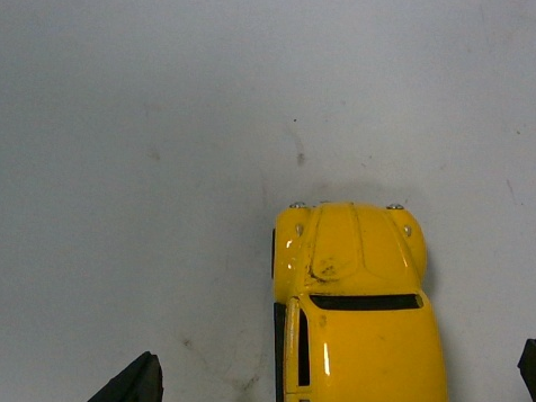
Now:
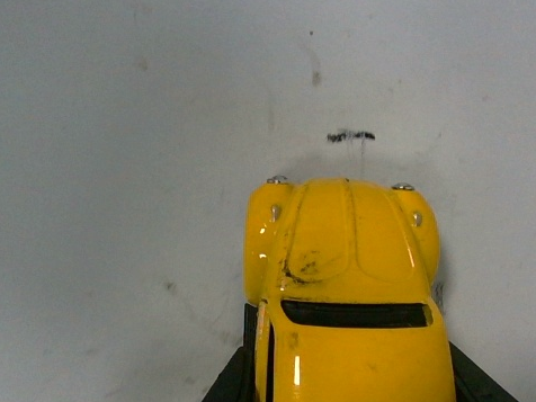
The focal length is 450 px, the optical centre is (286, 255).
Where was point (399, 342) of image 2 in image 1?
moved
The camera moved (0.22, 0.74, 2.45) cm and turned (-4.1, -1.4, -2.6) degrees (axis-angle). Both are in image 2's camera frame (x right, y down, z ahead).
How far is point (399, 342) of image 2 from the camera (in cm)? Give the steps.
Match in image 1: it moved, so can't triangulate
Depth ≈ 8.2 cm
